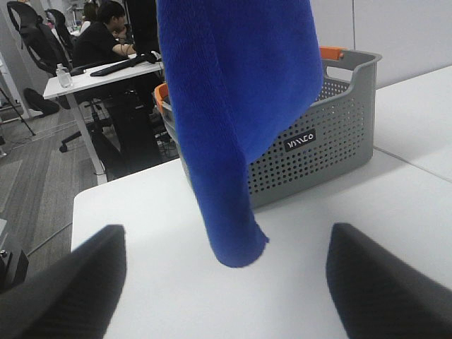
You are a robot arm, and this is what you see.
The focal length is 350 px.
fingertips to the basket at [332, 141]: 16 inches
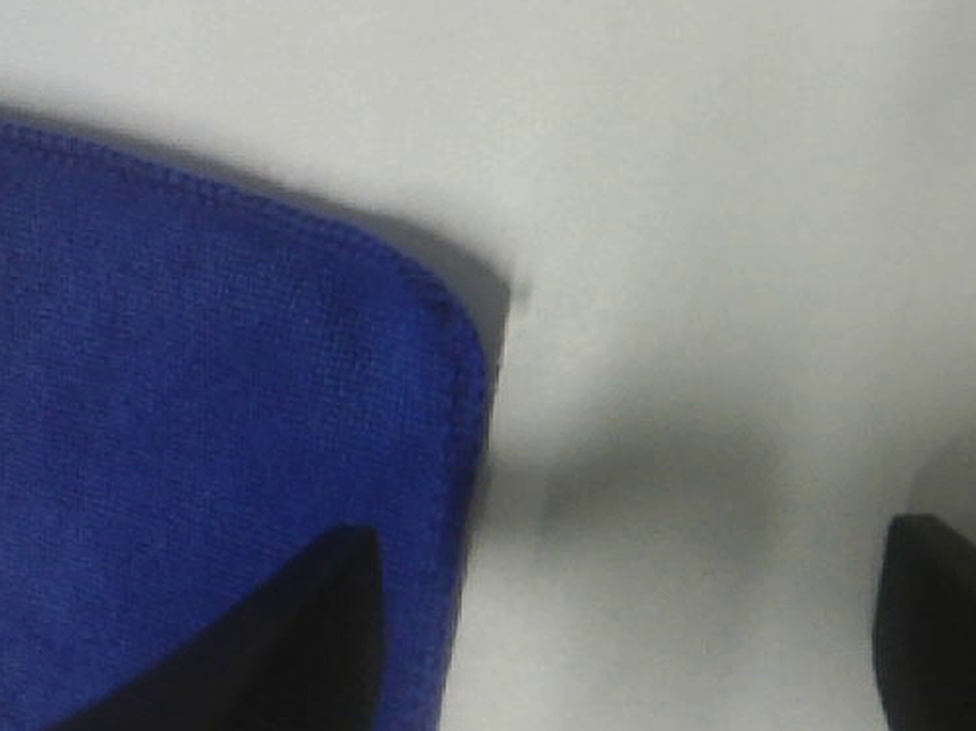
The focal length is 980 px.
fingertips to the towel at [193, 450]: 3 inches
